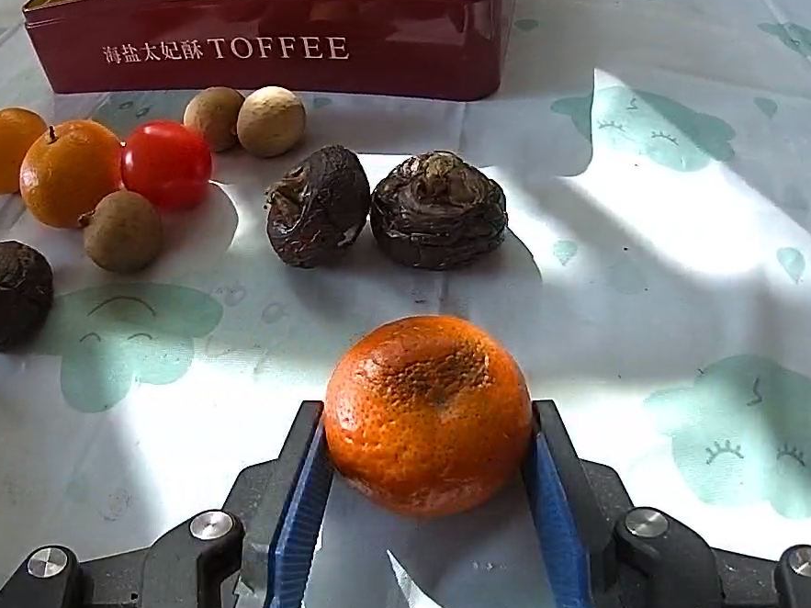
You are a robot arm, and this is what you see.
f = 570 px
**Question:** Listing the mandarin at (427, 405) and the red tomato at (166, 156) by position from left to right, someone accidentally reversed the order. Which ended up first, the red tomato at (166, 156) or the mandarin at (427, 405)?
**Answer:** The mandarin

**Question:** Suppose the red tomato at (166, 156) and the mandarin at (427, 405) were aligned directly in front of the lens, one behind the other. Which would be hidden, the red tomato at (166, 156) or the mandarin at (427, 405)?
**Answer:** The red tomato

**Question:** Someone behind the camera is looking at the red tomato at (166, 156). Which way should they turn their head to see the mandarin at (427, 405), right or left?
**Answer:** Right

